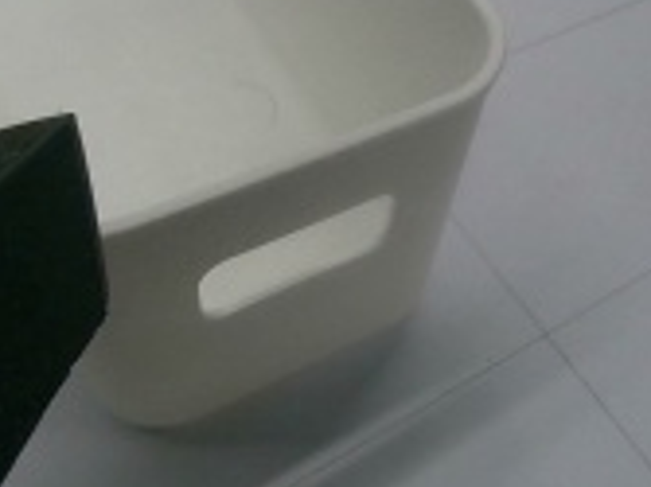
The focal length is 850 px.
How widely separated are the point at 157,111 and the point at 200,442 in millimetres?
108

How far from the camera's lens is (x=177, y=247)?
0.141m

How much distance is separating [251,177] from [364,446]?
0.097m

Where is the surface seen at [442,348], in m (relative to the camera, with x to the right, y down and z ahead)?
(0.031, 0.028, 0.223)

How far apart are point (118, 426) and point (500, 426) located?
3.67 inches

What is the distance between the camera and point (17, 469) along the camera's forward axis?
207mm

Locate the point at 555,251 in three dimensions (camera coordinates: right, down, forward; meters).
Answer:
(0.067, 0.002, 0.240)

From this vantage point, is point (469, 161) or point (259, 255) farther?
point (469, 161)

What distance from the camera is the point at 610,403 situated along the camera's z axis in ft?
0.702

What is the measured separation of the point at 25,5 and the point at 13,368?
0.787ft

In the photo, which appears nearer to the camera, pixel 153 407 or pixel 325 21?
pixel 153 407

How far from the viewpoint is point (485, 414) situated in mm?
213

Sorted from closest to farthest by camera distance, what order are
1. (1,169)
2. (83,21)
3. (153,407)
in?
(1,169) → (153,407) → (83,21)

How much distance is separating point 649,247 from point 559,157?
4.0 cm

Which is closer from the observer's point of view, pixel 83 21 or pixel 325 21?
pixel 325 21

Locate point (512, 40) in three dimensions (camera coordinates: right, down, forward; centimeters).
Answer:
(6.6, -7.1, 28.9)

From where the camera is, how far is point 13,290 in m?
0.081

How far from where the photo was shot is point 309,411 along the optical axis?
8.42 inches

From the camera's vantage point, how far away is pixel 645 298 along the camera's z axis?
23.1cm

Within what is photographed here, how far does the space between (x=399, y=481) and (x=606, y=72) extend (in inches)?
6.32

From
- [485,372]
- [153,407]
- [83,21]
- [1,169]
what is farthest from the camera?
[83,21]

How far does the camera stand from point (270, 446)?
209 mm

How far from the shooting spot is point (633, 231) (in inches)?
9.61
